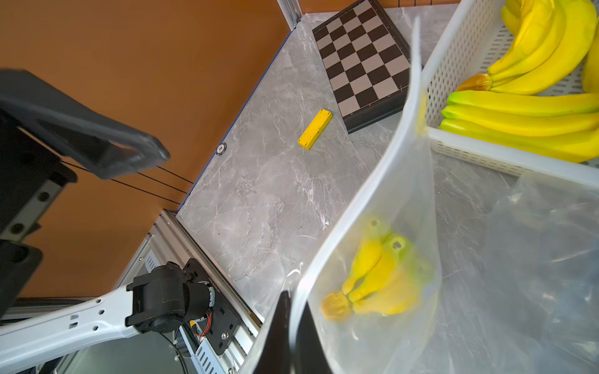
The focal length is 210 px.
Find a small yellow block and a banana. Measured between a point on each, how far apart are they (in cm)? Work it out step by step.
Small yellow block: at (323, 117), depth ≈ 46.9 cm
Banana: at (508, 103), depth ≈ 28.9 cm
Difference across the image ≈ 23.2 cm
Depth difference = 46.9 − 28.9 = 18.0 cm
Straight-line distance = √(difference across the image² + depth difference²) = √(23.2² + 18.0²) = 29.4 cm
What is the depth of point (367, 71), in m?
0.43
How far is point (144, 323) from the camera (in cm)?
31.3
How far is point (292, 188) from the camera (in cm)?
45.6
